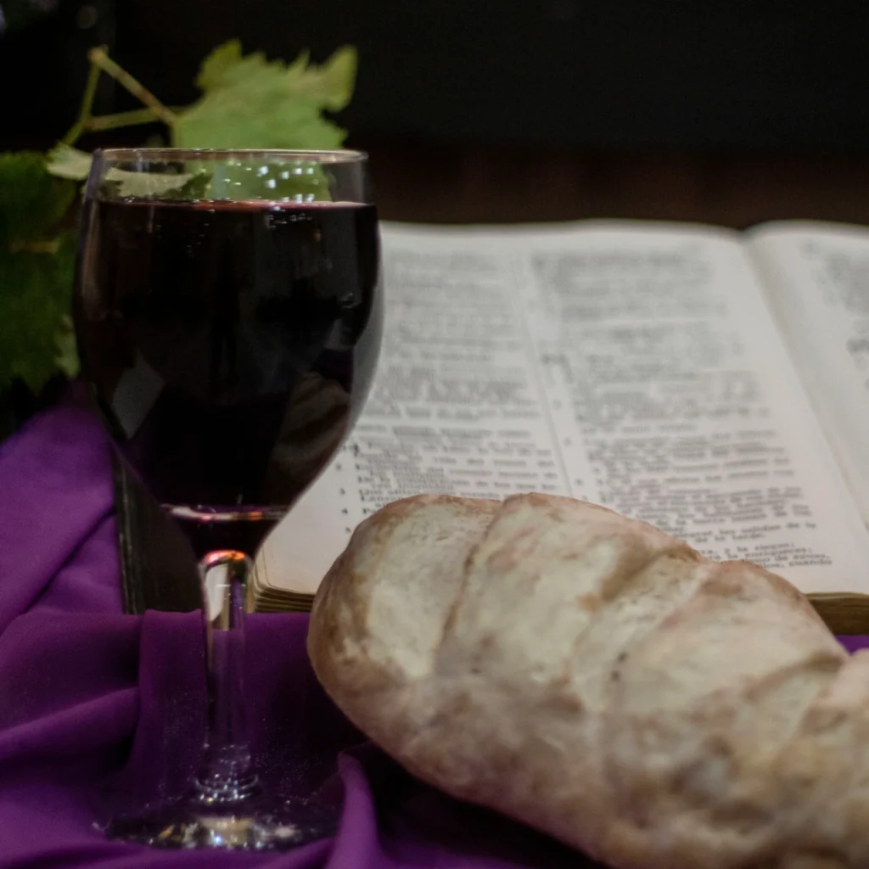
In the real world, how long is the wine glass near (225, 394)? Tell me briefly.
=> About 158 mm, I think.
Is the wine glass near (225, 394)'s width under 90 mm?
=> yep
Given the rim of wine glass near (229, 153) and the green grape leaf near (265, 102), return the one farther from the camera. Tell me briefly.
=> Looks like the green grape leaf.
